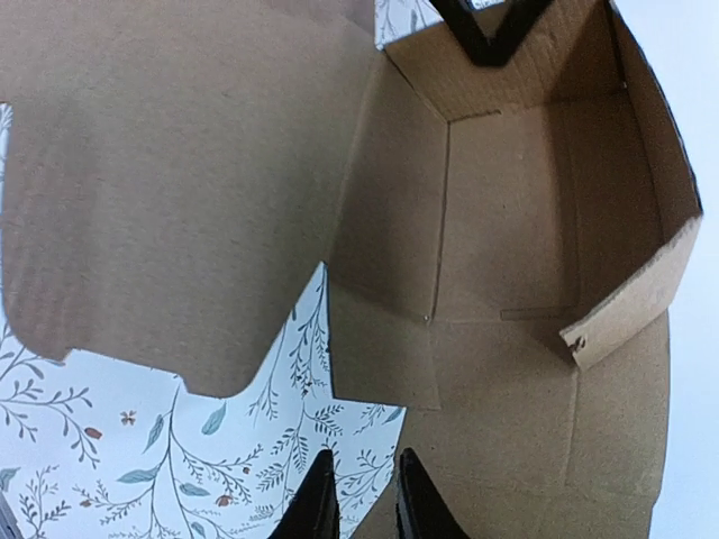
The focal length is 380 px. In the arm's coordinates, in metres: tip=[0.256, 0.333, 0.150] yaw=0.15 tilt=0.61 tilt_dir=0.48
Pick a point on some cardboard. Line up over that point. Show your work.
Cardboard: at (502, 218)
Spot straight below the gripper: (224, 312)
Error right in the picture ≈ 0.090 m
Error up in the picture ≈ 0.055 m
Picture right, in the arm's axes = (cos(yaw), sin(yaw)) = (cos(0.15), sin(0.15)) = (0.989, 0.149)
Picture up, in the arm's axes = (-sin(yaw), cos(yaw)) = (-0.149, 0.989)
Move = error right × picture right + error up × picture up = 0.090 × (0.989, 0.149) + 0.055 × (-0.149, 0.989) = (0.081, 0.068) m
Goal = tip + move = (0.256, 0.333) + (0.081, 0.068) = (0.337, 0.401) m
Length of the move = √(0.081² + 0.068²) = 0.106 m
Lined up before the move (within 0.02 m)? 0.106 ≥ 0.02, so no
